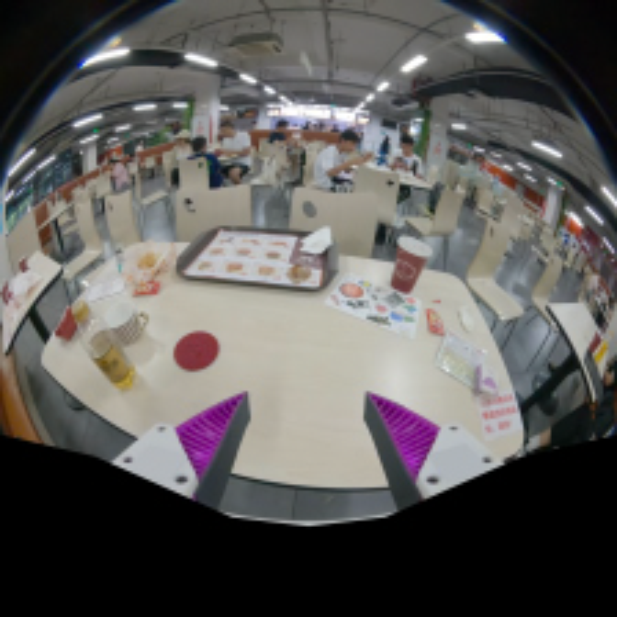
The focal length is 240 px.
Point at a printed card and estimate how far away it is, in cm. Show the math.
Location: (370, 304)
Edges: (333, 289), (416, 318)
Span in pixels = sqrt((416 - 333)^2 + (318 - 289)^2) = 88 px
Physical span: about 20.8 cm
Depth = focal length * physical span / span in pixels = 240 * 20.8 / 88 = 56.7 cm
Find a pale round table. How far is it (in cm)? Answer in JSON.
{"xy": [290, 359], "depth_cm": 41.2}
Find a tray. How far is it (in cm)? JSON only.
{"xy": [254, 260], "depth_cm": 62.2}
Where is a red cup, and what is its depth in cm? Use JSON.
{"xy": [409, 265], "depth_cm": 52.8}
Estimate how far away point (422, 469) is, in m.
0.064
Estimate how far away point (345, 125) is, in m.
5.676
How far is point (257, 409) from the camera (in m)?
0.336
